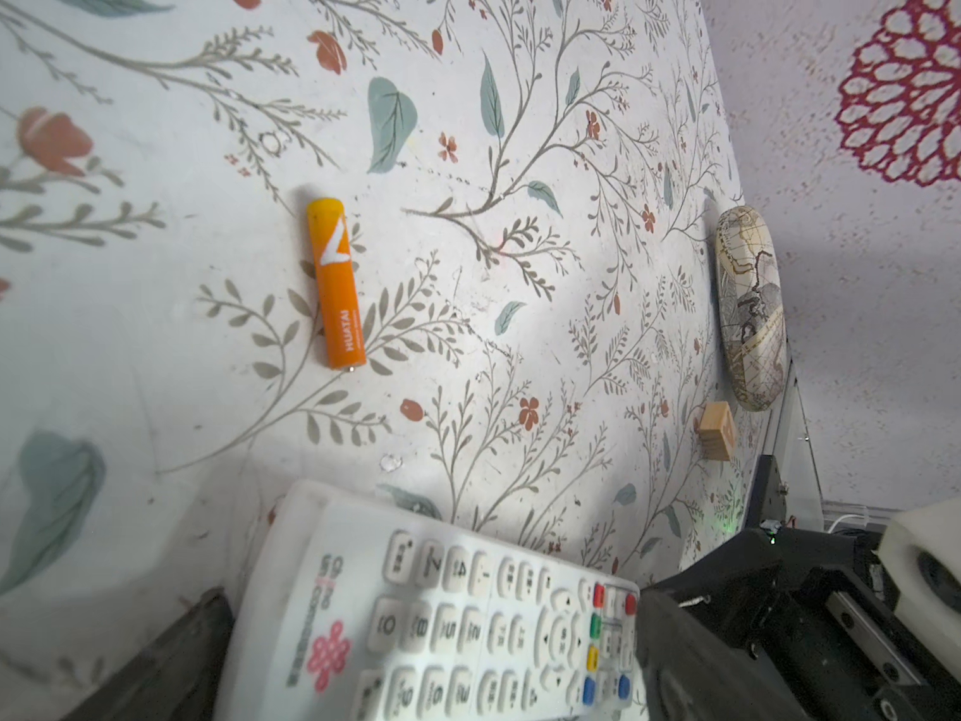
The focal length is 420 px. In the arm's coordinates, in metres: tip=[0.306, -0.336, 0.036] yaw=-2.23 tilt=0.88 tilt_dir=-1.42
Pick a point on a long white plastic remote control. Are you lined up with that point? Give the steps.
Long white plastic remote control: at (427, 628)
Going straight down, the gripper lands at: (398, 601)
Offset right in the picture ≈ 0.010 m
Offset up in the picture ≈ -0.010 m
Picture right, in the arm's axes = (cos(yaw), sin(yaw)) = (cos(-2.23), sin(-2.23)) = (-0.612, -0.790)
Picture up, in the arm's axes = (-sin(yaw), cos(yaw)) = (0.790, -0.612)
Move = offset right × picture right + offset up × picture up = 0.010 × (-0.612, -0.790) + (-0.010) × (0.790, -0.612) = (-0.014, -0.002) m
Target = tip + move = (0.306, -0.336) + (-0.014, -0.002) = (0.292, -0.338) m
Distance to move = √((-0.014)² + (-0.002)²) = 0.014 m
Lined up (within 0.02 m)? 0.014 < 0.02, so yes
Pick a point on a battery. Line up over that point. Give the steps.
Battery: at (326, 212)
Going straight down, the gripper lands at: (398, 601)
Offset right in the picture ≈ -0.017 m
Offset up in the picture ≈ 0.093 m
Picture right, in the arm's axes = (cos(yaw), sin(yaw)) = (cos(-2.23), sin(-2.23)) = (-0.612, -0.790)
Picture up, in the arm's axes = (-sin(yaw), cos(yaw)) = (0.790, -0.612)
Move = offset right × picture right + offset up × picture up = -0.017 × (-0.612, -0.790) + 0.093 × (0.790, -0.612) = (0.084, -0.043) m
Target = tip + move = (0.306, -0.336) + (0.084, -0.043) = (0.390, -0.379) m
Distance to move = √(0.084² + (-0.043)²) = 0.094 m
Lined up already (within 0.02 m)? 0.094 ≥ 0.02, so no
